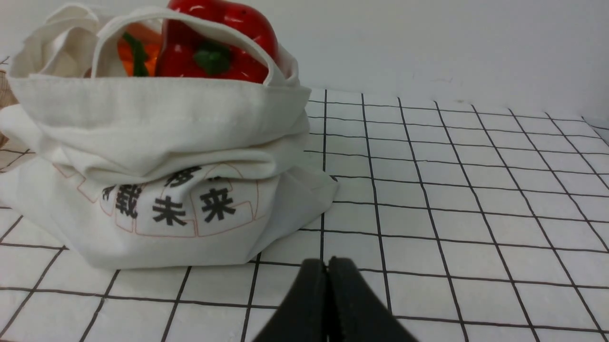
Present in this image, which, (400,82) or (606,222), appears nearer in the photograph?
(606,222)

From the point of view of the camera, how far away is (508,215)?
39.2 cm

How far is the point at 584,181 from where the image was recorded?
461mm

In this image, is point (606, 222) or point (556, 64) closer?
point (606, 222)

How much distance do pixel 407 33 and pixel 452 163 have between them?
17.9cm

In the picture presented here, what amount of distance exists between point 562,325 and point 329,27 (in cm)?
48.9

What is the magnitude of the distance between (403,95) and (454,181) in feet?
0.629

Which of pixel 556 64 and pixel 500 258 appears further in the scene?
pixel 556 64

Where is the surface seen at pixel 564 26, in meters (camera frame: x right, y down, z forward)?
(0.315, -0.180, 0.523)

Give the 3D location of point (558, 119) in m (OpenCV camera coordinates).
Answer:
(0.342, -0.075, 0.584)

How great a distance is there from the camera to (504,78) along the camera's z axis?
567 mm

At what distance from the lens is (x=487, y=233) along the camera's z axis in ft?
1.200

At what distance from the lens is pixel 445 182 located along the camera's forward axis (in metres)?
0.424

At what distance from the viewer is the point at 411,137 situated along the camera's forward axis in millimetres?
494

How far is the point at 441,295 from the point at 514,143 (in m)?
0.278

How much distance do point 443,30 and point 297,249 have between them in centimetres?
35.1

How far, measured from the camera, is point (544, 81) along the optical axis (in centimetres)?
56.8

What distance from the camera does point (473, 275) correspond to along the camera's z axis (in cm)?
10.6

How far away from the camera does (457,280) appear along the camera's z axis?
4.22 inches

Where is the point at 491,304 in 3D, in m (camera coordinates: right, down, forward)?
(0.040, 0.028, 0.092)

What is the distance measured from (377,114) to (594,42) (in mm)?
284
